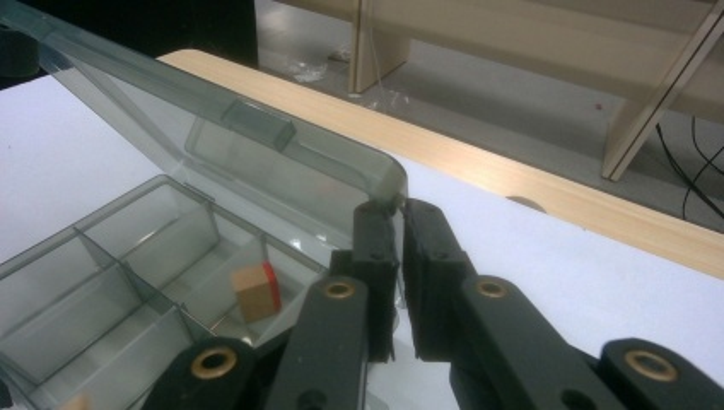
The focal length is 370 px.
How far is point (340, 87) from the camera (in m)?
1.897
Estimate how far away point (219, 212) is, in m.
0.252
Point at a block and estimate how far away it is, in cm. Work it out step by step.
Pixel: (256, 289)
Endpoints: (236, 297), (278, 287)
Size in pixels = sqrt((278 - 236)^2 + (297 - 287)^2) = 43 px
Actual size: about 2.3 cm
Distance = focal length * actual size / size in pixels = 370 * 2.3 / 43 = 19.8 cm
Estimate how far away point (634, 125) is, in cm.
136.9
